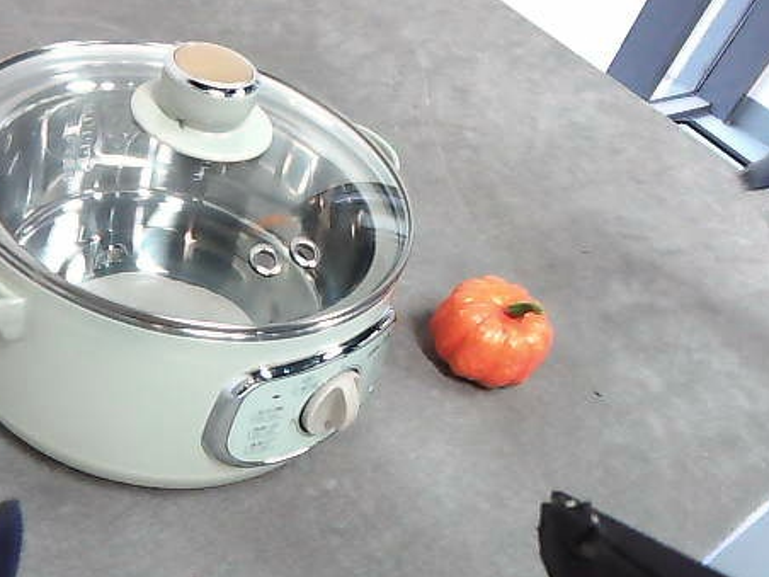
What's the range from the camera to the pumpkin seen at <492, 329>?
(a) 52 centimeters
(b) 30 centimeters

a

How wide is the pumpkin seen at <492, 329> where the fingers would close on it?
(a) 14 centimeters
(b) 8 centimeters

b

